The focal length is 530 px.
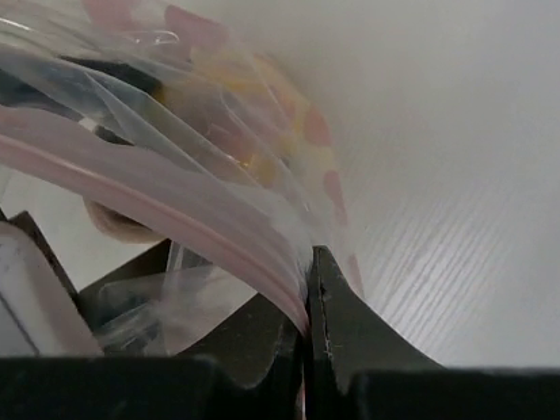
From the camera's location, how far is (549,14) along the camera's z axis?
0.979 feet

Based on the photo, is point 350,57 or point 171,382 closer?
point 171,382

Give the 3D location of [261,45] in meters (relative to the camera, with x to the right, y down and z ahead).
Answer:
(-0.011, -0.100, 0.320)

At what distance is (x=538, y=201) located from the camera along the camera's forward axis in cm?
31.0

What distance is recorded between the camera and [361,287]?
12.82 inches

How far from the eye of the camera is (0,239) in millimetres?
73

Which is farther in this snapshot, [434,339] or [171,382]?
[434,339]

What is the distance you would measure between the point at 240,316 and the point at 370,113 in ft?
0.788

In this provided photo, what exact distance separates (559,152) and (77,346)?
30.5 cm

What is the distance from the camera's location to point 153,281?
6.60 inches

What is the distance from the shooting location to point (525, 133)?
0.307 metres

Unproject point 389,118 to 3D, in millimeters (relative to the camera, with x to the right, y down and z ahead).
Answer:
(67, -55, 315)

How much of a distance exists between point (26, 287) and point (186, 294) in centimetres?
9.4

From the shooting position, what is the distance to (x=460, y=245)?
1.043 feet

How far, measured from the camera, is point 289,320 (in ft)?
0.314

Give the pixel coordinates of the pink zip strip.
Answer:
(91, 172)

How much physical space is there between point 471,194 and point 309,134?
10.4 cm
